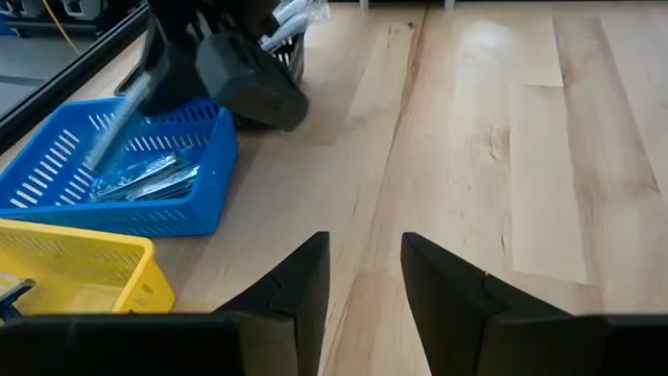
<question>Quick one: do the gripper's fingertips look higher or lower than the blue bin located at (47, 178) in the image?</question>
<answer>The gripper's fingertips are lower in the image.</answer>
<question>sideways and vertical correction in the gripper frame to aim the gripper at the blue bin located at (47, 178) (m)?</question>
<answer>In the gripper's frame, pointing the fingers straight at the blue bin located at (47, 178) calls for a shift of 0.236 m to the left and 0.024 m down.</answer>
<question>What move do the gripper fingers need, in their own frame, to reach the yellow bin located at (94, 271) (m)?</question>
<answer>The arm brings its fingertips to the yellow bin located at (94, 271) by translating the gripper 0.171 m to the left, 0.070 m down and 0.094 m forward.</answer>
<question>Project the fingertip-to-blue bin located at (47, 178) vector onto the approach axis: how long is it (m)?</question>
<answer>Measured along the approach axis, the fingertips are short of the blue bin located at (47, 178) by 0.151 m.</answer>
